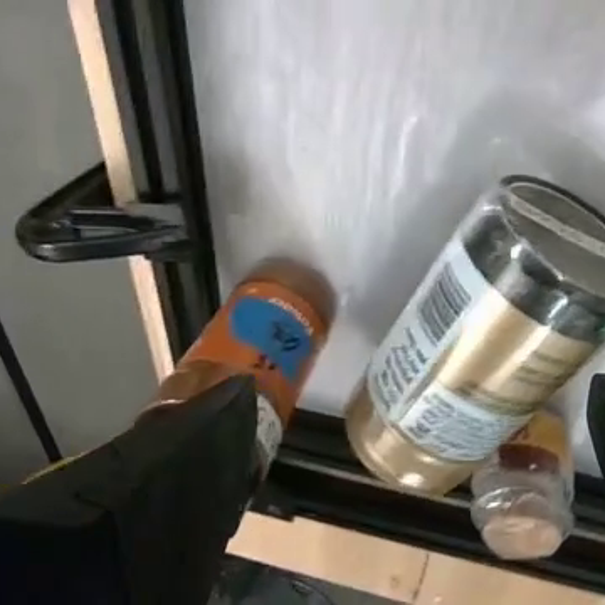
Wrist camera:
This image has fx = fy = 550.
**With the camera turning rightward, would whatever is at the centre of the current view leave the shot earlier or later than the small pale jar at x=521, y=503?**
Earlier.

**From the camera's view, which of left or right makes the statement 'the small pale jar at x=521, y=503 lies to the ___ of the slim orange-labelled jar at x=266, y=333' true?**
Right.

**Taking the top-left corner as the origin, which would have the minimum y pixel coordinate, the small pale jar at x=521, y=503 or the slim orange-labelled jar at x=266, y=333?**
The slim orange-labelled jar.

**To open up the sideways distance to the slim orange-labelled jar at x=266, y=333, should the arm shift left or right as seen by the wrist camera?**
Right.

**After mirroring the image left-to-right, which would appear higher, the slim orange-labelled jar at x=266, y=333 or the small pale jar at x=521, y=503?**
The slim orange-labelled jar.

